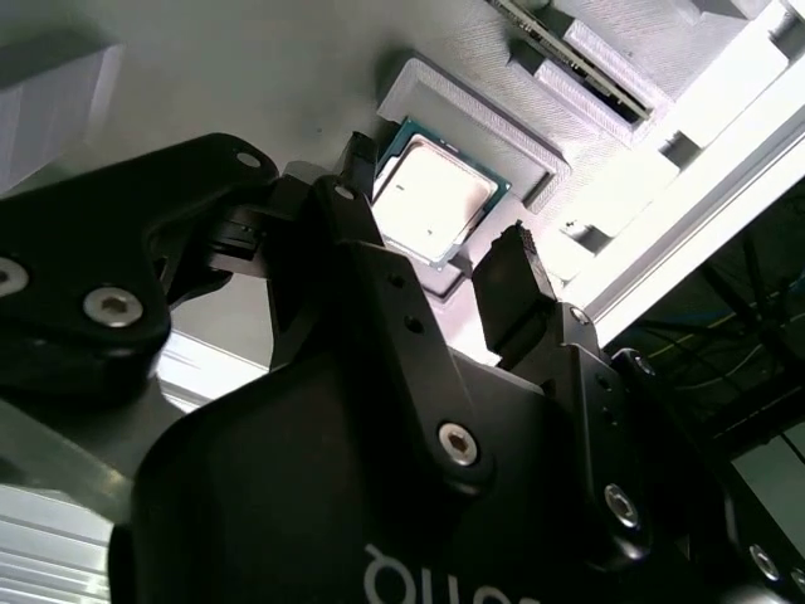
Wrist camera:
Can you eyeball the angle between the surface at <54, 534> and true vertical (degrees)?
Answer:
88
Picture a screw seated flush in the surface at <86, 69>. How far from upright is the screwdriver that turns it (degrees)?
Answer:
87
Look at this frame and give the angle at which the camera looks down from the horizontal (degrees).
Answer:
52
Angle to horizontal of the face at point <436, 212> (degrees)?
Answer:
3
